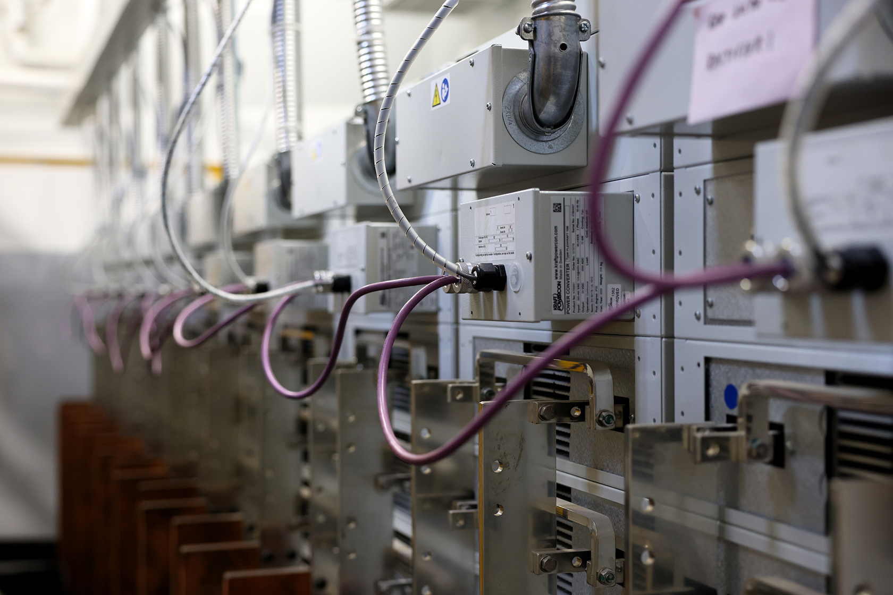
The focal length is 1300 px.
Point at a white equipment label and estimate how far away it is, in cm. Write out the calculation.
Pixel: (575, 260)
Edges: (567, 196), (581, 313)
Size in pixels = √((581 - 567)² + (313 - 196)²) = 118 px
Real size ≈ 12.2 cm
Distance from the camera = focal length × real size / size in pixels = 1300 × 12.2 / 118 = 134.4 cm
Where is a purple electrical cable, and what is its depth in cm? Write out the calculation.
Pixel: (517, 380)
Edges: (381, 416), (774, 266)
Size in pixels = √((774 - 381)² + (416 - 266)²) = 421 px
Real size ≈ 35.0 cm
Distance from the camera = focal length × real size / size in pixels = 1300 × 35.0 / 421 = 108.1 cm
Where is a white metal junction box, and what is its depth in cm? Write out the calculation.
Pixel: (475, 127)
Edges: (396, 134), (586, 118)
Size in pixels = √((586 - 396)² + (134 - 118)²) = 191 px
Real size ≈ 20.6 cm
Distance from the camera = focal length × real size / size in pixels = 1300 × 20.6 / 191 = 140.2 cm
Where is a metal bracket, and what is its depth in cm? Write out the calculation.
Pixel: (564, 365)
Edges: (480, 353), (613, 399)
Size in pixels = √((613 - 480)² + (399 - 353)²) = 141 px
Real size ≈ 15.2 cm
Distance from the camera = focal length × real size / size in pixels = 1300 × 15.2 / 141 = 140.1 cm
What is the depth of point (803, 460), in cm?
120.5
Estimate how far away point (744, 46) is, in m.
1.056
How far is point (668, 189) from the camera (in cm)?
134.4
